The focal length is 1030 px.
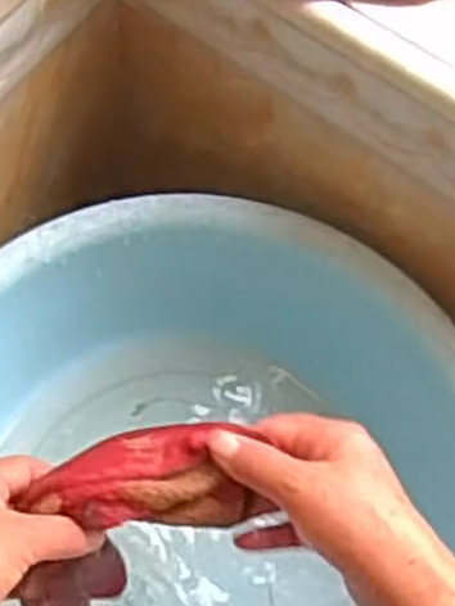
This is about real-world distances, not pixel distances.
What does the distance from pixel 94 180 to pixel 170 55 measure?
172 mm

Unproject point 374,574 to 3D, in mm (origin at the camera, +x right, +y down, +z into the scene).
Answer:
(65, 120, 462)

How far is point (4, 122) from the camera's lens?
625 mm

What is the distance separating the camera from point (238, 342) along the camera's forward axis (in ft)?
2.514

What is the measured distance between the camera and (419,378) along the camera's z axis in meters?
0.646

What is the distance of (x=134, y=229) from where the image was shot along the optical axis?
0.656 metres

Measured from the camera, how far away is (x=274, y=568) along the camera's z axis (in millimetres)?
692

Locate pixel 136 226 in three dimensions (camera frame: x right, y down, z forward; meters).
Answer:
(-0.058, -0.049, 0.654)

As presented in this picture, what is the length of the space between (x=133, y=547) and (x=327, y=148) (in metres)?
0.296

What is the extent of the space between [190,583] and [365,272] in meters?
0.236

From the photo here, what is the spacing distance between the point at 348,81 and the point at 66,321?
0.275m

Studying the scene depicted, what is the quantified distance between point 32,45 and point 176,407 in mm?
281

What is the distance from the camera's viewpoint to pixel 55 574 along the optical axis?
548 millimetres

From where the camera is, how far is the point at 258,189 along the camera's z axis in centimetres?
69.9

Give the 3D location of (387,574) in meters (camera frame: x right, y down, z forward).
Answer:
(0.070, 0.119, 0.458)

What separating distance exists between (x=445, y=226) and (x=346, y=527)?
0.224 metres

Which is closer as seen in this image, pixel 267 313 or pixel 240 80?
pixel 240 80

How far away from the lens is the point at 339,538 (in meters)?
0.471

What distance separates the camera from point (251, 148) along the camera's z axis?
678 mm

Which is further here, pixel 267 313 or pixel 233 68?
pixel 267 313
